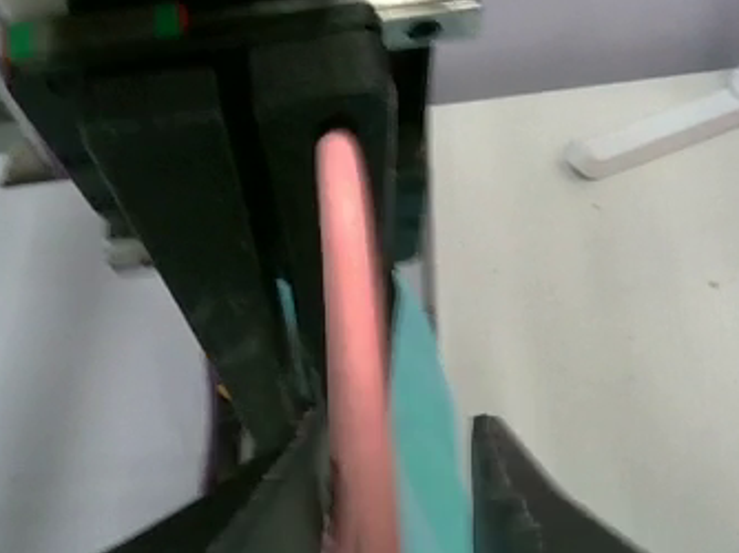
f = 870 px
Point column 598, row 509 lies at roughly 20.8 in from the camera.
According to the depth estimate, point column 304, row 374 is 7.1 in from the camera.
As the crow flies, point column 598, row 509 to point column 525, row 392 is 4.0 in.
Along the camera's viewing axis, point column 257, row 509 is 3.8 in out.
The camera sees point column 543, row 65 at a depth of 32.4 in.
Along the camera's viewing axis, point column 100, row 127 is 5.6 in out.
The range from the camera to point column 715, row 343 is 23.2 in.
